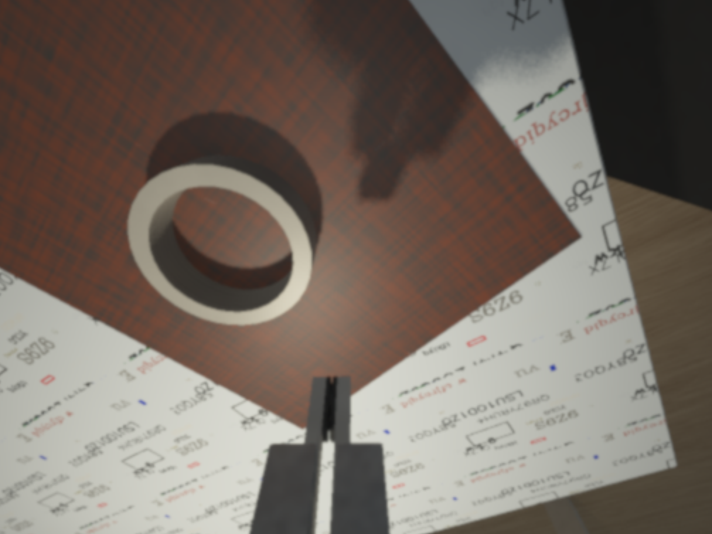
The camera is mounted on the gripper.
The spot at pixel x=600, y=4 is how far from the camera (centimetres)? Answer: ~49.5 cm.
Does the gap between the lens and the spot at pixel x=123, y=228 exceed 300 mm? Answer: No.
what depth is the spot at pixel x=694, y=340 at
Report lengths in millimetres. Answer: ~1343 mm.
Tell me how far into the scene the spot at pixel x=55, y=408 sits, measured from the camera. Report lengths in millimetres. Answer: ~266 mm.
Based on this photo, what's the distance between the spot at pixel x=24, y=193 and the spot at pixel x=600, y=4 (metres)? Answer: ~0.778 m.
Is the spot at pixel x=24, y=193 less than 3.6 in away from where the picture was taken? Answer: No.
